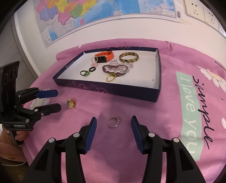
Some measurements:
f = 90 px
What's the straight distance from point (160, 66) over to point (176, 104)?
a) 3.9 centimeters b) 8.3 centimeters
b
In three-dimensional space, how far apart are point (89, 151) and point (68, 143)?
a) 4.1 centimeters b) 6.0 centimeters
b
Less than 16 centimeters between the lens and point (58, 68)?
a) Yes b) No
b
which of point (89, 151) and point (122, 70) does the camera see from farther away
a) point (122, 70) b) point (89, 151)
a
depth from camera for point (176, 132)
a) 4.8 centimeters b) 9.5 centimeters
b
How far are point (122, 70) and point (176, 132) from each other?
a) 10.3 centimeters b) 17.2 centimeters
b
